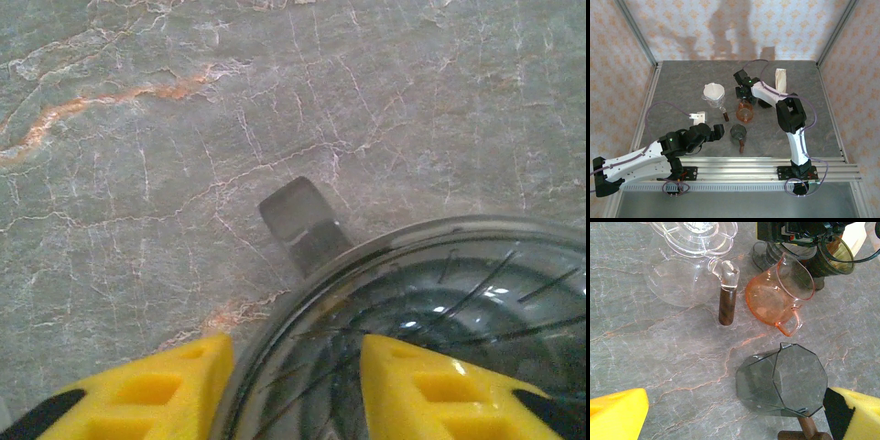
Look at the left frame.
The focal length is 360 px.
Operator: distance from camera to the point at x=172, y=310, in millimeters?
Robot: 147 mm.
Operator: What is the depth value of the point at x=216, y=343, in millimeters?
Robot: 83 mm.
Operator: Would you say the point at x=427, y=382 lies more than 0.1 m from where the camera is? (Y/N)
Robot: N.
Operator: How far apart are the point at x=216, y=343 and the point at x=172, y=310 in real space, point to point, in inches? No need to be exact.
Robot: 3 in.
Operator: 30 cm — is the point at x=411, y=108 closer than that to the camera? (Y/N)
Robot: Y.
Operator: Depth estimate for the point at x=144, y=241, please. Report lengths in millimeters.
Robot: 149 mm.
